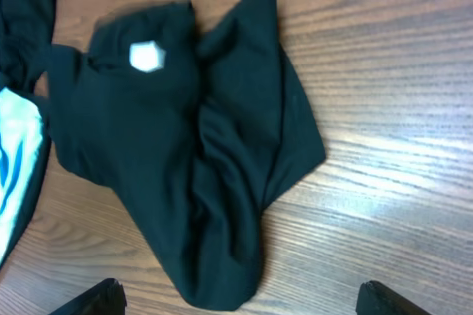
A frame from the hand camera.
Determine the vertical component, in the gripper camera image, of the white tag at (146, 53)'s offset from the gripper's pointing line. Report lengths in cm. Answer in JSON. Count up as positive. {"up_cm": 5.1}
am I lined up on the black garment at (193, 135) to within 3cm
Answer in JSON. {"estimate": false}
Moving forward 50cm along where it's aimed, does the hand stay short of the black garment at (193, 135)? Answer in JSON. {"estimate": false}
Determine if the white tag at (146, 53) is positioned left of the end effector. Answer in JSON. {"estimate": true}
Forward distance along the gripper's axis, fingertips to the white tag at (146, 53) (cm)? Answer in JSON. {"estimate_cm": 27.0}
